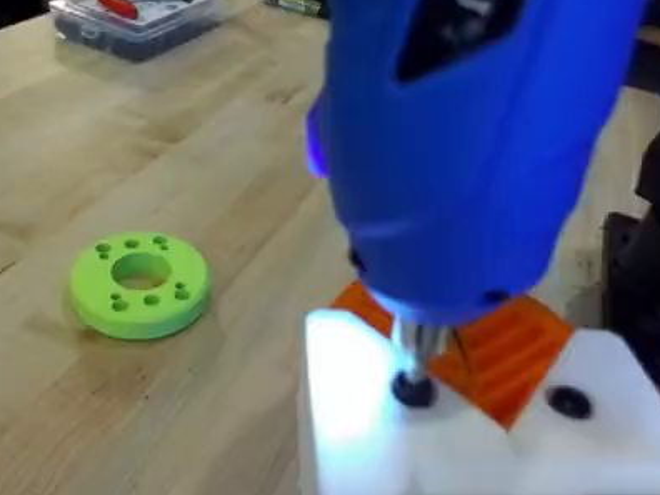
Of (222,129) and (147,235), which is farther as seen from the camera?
(222,129)

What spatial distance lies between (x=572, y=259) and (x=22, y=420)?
0.425m

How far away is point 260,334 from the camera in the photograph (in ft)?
1.273

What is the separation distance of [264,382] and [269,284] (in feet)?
0.288

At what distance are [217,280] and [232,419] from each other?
0.115m

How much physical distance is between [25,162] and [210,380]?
277 mm

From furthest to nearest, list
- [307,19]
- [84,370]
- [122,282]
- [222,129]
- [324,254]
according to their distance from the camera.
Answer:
[307,19] → [222,129] → [324,254] → [122,282] → [84,370]

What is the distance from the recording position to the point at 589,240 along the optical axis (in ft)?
1.786

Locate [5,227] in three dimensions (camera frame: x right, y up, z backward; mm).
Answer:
(-235, 14, -422)

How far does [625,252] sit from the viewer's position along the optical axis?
45.9 cm

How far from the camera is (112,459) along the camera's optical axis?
301 mm

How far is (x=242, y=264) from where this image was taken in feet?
1.439

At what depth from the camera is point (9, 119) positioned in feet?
1.777

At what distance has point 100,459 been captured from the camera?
29.9cm

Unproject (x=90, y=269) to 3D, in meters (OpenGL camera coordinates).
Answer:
(-0.153, -0.014, -0.377)

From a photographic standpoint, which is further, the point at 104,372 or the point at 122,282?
the point at 122,282

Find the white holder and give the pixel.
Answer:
[480, 437]

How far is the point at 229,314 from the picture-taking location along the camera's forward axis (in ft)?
1.300
